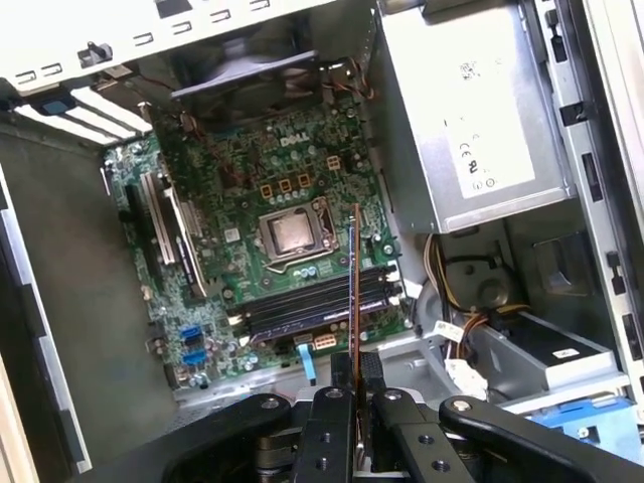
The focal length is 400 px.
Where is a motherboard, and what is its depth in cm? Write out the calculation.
Location: (231, 201)
Edges: (134, 259), (381, 198)
Span in pixels = sqrt((381 - 134)**2 + (259 - 198)**2) = 254 px
Actual span ~ 24.3 cm
Distance from the camera = focal length * actual span / span in pixels = 400 * 24.3 / 254 = 38.3 cm
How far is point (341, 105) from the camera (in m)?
0.37
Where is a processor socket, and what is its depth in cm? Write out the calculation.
Location: (291, 233)
Edges: (264, 247), (333, 224)
Span in pixels = sqrt((333 - 264)**2 + (247 - 224)**2) = 73 px
Actual span ~ 6.8 cm
Distance from the camera = focal length * actual span / span in pixels = 400 * 6.8 / 73 = 37.3 cm
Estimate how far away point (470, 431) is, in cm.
9.9
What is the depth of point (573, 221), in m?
0.24
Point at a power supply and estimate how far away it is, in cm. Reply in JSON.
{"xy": [473, 111], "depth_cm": 22.6}
